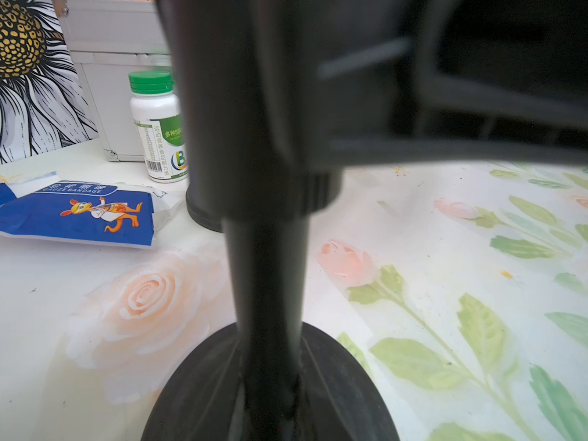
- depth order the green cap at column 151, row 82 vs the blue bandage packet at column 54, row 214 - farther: the green cap
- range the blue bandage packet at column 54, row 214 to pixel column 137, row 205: 0.060 meters
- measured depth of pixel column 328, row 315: 0.173 meters
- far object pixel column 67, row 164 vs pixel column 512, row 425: pixel column 67, row 164
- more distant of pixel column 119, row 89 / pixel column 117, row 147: pixel column 117, row 147
